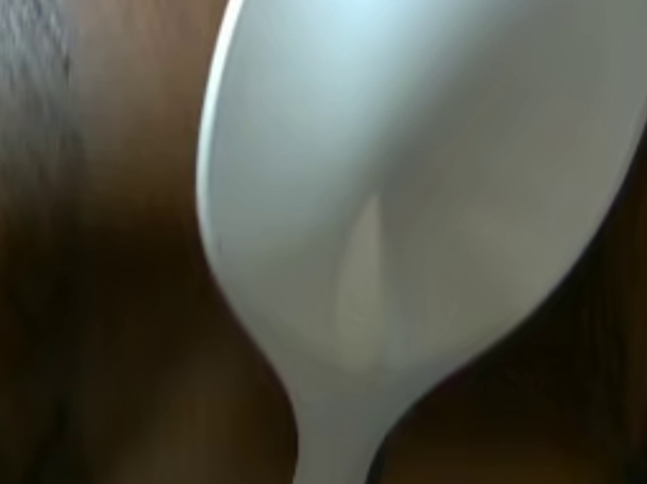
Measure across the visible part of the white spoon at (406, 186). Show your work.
Actual span: about 3.8 cm
Edge pixels: (204, 119), (584, 245)
Span in the image = sqrt((584 - 204)^2 + (245 - 119)^2) = 400 px
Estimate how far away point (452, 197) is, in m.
0.077
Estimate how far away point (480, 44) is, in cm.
7.1
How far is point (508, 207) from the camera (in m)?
0.078
